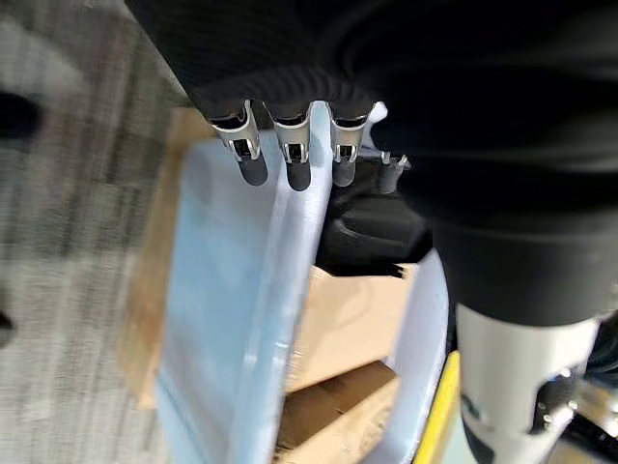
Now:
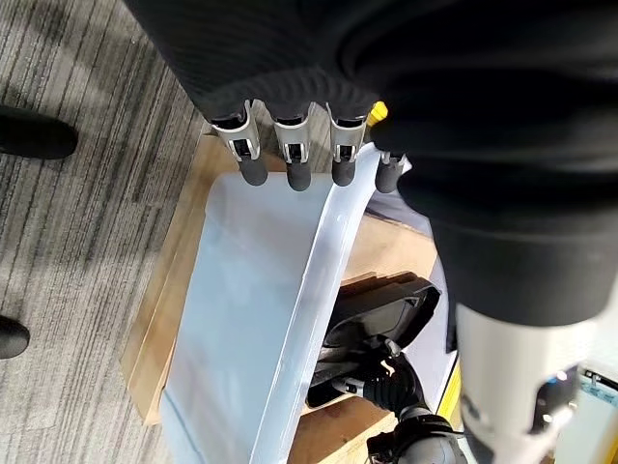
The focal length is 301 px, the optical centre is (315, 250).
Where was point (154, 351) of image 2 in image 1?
[144, 334]
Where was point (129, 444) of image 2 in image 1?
[131, 430]
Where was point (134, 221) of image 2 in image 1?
[111, 204]
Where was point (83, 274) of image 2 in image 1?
[63, 260]
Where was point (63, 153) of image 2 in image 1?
[24, 131]
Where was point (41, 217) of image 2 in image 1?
[9, 202]
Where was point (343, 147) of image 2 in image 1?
on the gripper
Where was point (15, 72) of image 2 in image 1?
out of view
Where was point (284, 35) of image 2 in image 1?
on the gripper
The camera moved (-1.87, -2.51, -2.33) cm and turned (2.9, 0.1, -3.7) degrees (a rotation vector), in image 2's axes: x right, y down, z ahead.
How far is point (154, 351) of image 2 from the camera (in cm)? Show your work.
In image 1: (144, 334)
Lens distortion: small
With the camera's turn undone = (144, 334) rotated by (-2.9, -0.1, 3.7) degrees = (135, 339)
Disparity in x = 135 - 154 = -19 px
Pixels from centre = 135 - 315 = -180 px
Depth = (focal length · move right - pixels from centre · move ahead) / disparity = (301 · (-1.87) - (-180) · (-2.33)) / (-19) = (-562.87 - 419.4) / (-19) = -982.27 / (-19) = 51.7 cm
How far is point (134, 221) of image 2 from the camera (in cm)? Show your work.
In image 1: (111, 204)
Lens distortion: small
With the camera's turn undone = (111, 204) rotated by (-2.9, -0.1, 3.7) degrees = (115, 206)
Disparity in x = 115 - 134 = -19 px
Pixels from centre = 115 - 315 = -200 px
Depth = (focal length · move right - pixels from centre · move ahead) / disparity = (301 · (-1.87) - (-200) · (-2.33)) / (-19) = (-562.87 - 466) / (-19) = -1028.87 / (-19) = 54.2 cm
